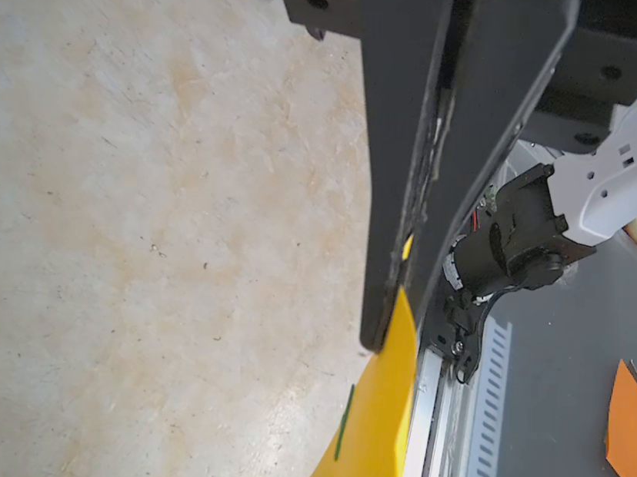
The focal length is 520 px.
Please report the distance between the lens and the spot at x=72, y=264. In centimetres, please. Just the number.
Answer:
34.1
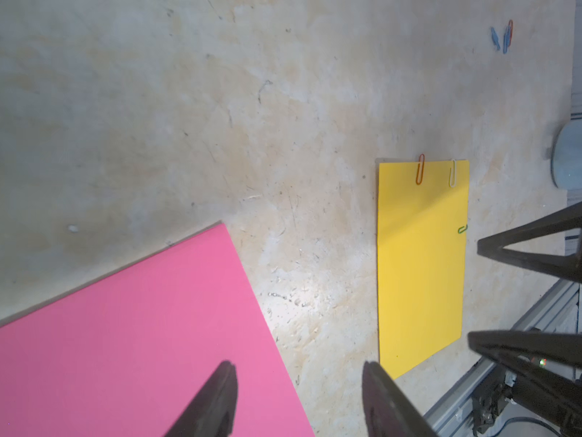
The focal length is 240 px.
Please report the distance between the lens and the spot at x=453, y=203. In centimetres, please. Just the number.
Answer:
27.1
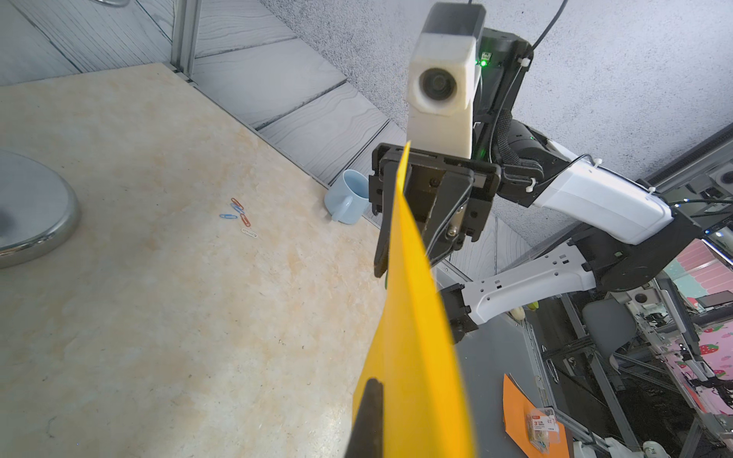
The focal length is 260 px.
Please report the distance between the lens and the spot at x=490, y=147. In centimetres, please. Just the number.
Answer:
24.3
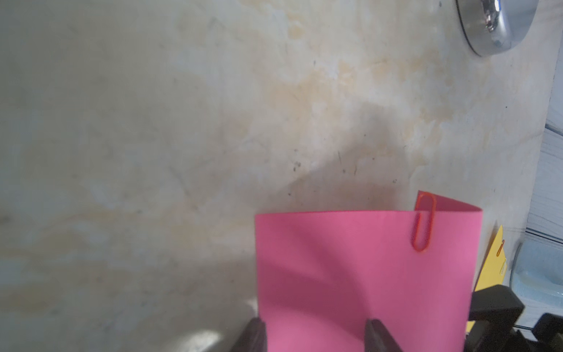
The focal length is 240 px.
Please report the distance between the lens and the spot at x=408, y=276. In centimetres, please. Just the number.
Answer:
8.6
